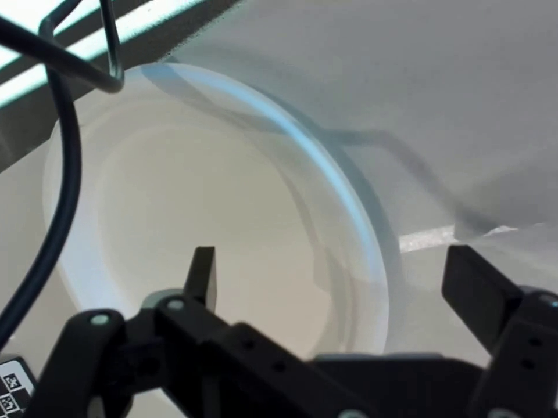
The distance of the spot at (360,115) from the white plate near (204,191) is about 95 millimetres.
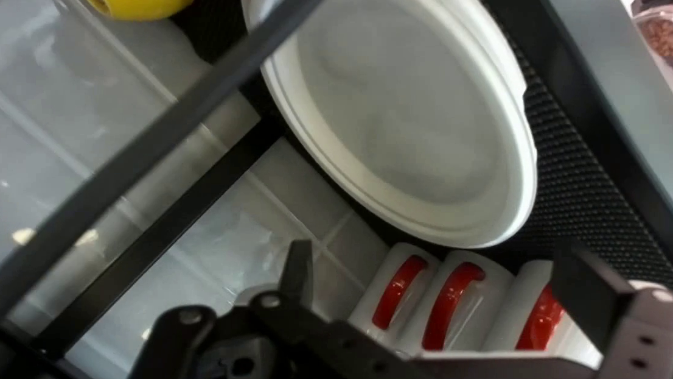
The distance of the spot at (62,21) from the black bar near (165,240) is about 221 millimetres.
